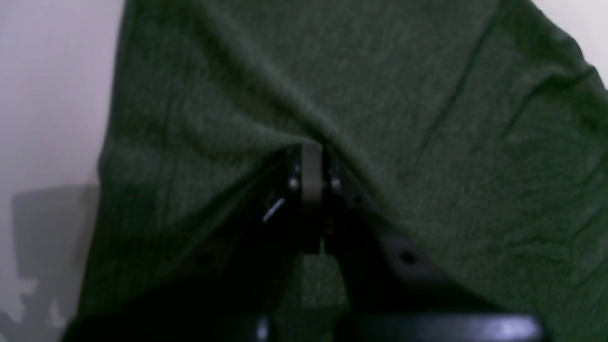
viewer distance to pixel (x=318, y=88) = 13.0 cm
pixel (x=178, y=123) depth value = 10.6 cm
closest between pixel (x=416, y=107) and pixel (x=82, y=140) = Pixel (x=82, y=140)
pixel (x=330, y=18) to pixel (x=88, y=237) depth separation = 2.4 cm
distance from camera to pixel (x=87, y=155) = 10.4 cm
3D dist pixel (x=88, y=237) to pixel (x=318, y=88) = 12.0 cm
Euclidean distance pixel (x=416, y=107) to pixel (x=330, y=18) = 6.3 cm
